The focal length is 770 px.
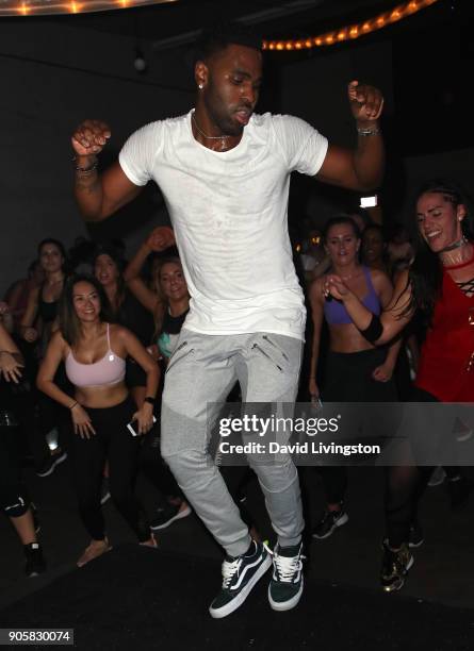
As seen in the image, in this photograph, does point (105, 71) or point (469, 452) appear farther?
point (105, 71)

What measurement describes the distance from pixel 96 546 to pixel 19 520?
1.58 ft

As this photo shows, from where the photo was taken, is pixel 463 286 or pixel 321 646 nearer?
pixel 321 646

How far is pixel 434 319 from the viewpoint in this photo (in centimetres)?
345

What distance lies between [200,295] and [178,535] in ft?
8.10

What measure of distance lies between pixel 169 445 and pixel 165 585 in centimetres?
70

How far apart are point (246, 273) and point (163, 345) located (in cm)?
231

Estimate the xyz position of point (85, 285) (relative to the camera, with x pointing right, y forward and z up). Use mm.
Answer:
(-906, 4586, 239)

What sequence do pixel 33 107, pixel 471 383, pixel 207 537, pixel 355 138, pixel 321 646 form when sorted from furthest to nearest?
1. pixel 355 138
2. pixel 33 107
3. pixel 207 537
4. pixel 471 383
5. pixel 321 646

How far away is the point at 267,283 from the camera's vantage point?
8.70 feet

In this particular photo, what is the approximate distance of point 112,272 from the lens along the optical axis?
19.2 feet

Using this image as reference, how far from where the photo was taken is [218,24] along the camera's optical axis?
2.54 meters

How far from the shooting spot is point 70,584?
311 cm

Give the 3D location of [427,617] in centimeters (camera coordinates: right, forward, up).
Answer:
(66, 264, -101)

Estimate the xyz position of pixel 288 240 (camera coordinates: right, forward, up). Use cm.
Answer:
(18, 274, 30)

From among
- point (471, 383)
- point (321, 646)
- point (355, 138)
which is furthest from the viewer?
point (355, 138)

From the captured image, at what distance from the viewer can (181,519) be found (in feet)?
16.4

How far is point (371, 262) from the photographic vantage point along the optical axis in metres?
6.79

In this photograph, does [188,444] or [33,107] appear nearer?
[188,444]

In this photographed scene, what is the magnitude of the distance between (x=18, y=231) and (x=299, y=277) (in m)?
6.36

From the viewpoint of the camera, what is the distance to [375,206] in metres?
11.9

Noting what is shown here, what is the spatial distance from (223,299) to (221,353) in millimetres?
192

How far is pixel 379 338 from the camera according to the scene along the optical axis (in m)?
3.47
